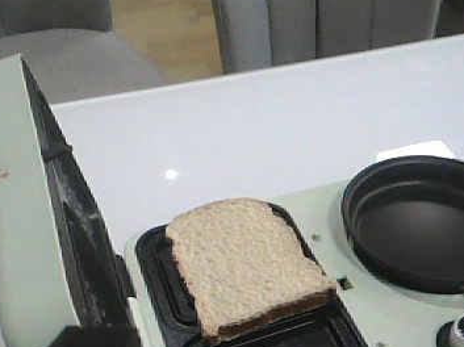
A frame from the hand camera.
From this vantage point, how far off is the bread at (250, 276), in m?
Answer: 0.500 m
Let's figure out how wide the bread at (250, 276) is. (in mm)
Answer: 98 mm
